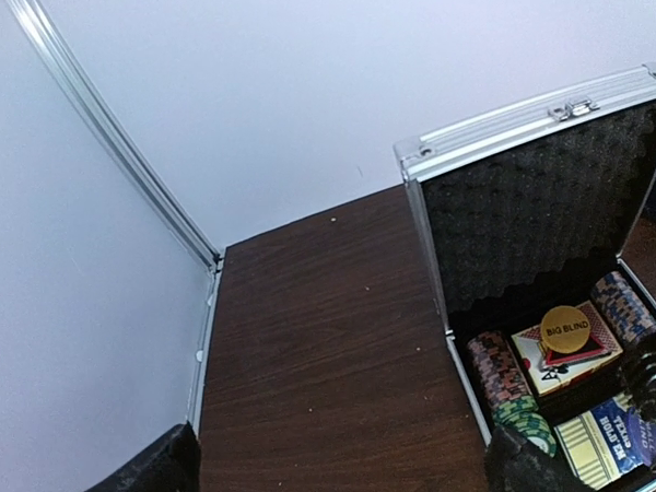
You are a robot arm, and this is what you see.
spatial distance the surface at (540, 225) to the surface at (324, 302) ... 11.2 inches
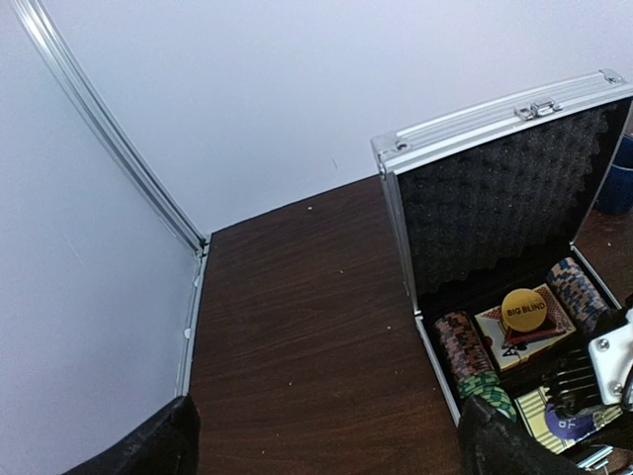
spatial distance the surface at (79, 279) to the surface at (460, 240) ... 17.1 inches
